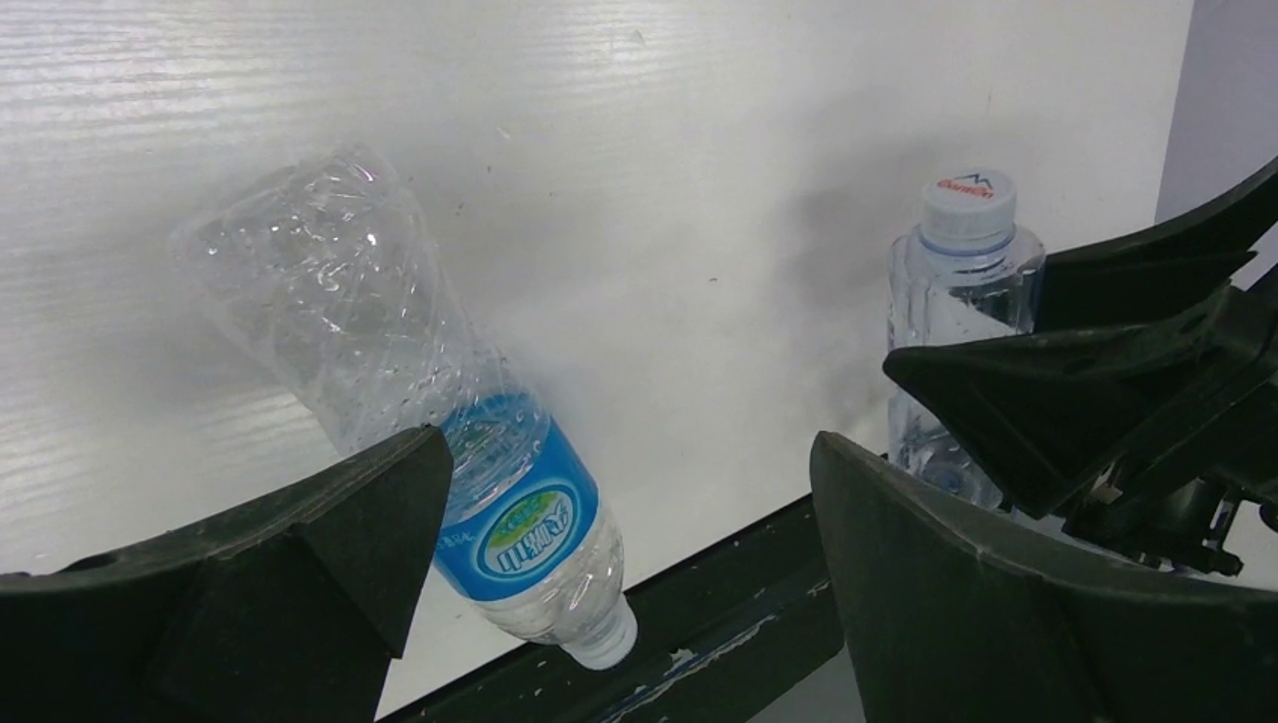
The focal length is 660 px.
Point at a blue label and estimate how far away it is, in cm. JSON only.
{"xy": [499, 550], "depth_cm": 20.8}
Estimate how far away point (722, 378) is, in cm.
32.9
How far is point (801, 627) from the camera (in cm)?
41.9
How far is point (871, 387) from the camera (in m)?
0.406
